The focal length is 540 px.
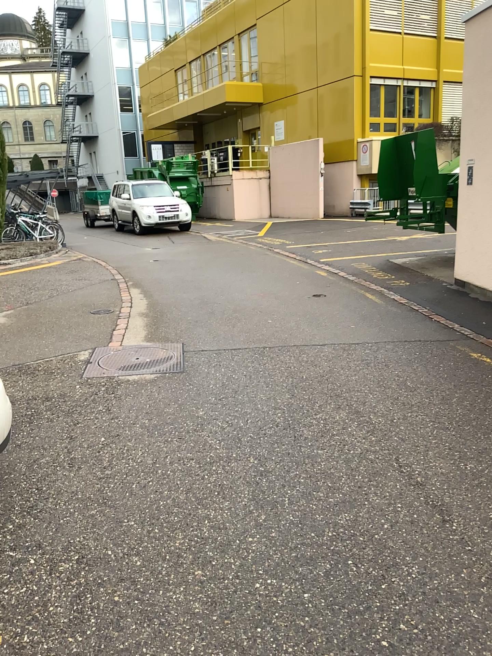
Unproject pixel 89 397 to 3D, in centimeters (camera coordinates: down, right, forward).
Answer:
(57, -115, 403)

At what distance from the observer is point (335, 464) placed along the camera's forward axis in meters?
3.06

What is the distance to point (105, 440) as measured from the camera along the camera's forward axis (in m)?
3.36

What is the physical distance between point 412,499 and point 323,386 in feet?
4.94

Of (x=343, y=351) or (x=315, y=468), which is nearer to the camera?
(x=315, y=468)

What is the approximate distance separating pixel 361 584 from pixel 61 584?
1195mm

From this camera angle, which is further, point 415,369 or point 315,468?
point 415,369

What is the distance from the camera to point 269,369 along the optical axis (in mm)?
4492

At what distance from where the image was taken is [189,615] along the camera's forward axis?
2.02m

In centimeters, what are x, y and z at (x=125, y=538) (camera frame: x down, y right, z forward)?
(98, -54, 245)

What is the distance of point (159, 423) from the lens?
3596 mm

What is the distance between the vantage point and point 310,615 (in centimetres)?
201

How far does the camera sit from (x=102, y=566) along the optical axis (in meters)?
2.28

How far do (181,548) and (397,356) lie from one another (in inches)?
118

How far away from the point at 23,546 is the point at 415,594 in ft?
5.47

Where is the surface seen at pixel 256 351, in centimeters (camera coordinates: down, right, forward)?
(27, 10, 490)

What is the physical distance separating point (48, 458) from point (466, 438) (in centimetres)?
250

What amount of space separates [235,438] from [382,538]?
119 centimetres

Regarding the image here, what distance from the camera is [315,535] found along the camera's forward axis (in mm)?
2443

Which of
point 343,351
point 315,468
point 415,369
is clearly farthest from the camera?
point 343,351

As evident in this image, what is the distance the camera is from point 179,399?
3.95m

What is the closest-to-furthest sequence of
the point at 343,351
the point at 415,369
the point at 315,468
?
the point at 315,468 → the point at 415,369 → the point at 343,351
